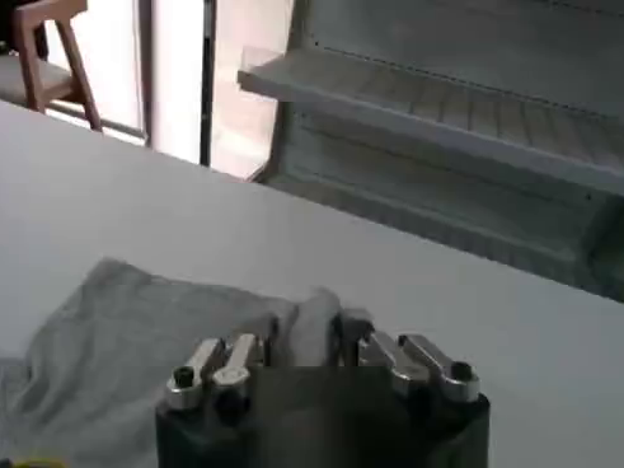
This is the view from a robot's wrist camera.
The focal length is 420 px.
1. How far from the camera would you say point (173,26) is?
roughly 1.52 metres
2. What is the distance between the camera and point (258,116)?
roughly 1.36 metres
3. Which has the larger distance to the camera, point (230,104) or point (589,103)?
point (230,104)
4. Distance of point (390,144) from the lens?
roughly 1.22 metres
